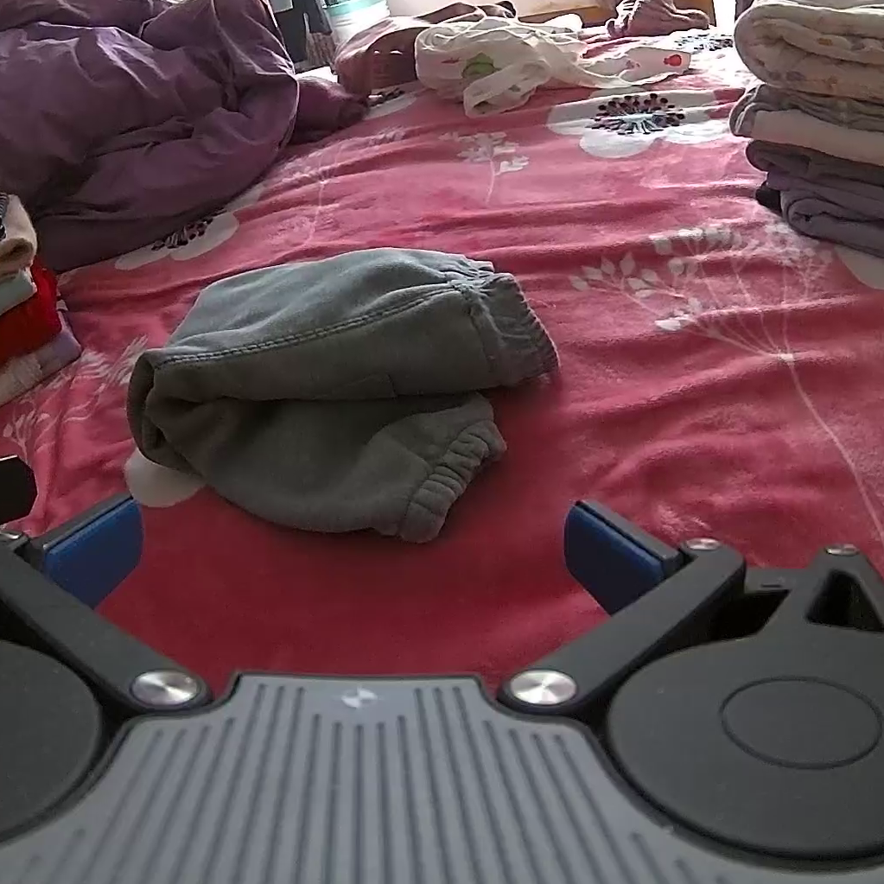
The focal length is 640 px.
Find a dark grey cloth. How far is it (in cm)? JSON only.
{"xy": [321, 396], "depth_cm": 39.0}
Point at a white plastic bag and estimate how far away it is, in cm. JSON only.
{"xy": [489, 65], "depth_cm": 79.4}
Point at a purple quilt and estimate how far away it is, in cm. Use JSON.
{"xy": [119, 107], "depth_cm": 78.1}
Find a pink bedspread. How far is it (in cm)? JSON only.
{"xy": [762, 388], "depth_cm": 32.9}
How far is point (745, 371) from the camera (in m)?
0.34
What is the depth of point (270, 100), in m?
0.84
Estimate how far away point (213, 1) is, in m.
0.85
